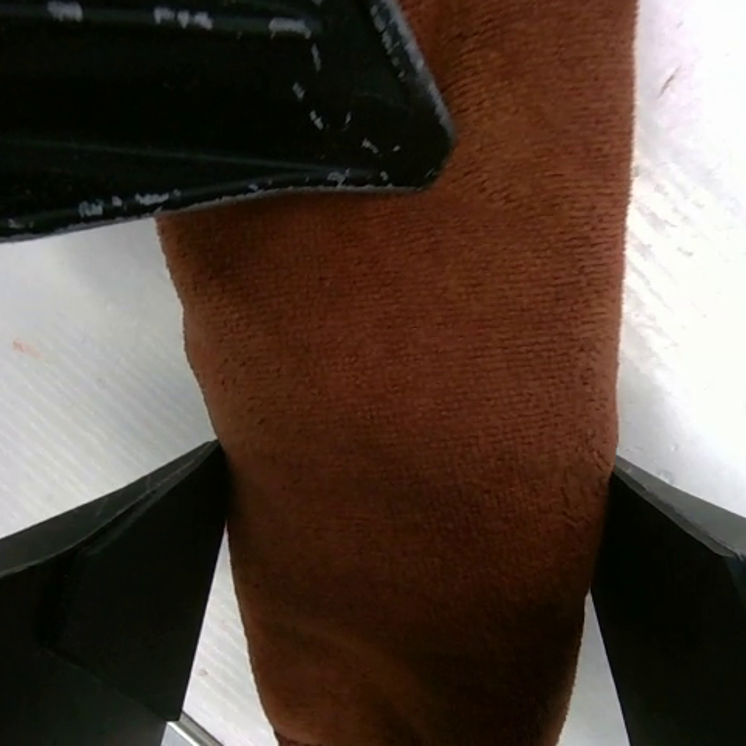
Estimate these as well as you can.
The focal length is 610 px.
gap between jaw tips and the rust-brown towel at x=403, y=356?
1.7 in, roughly.

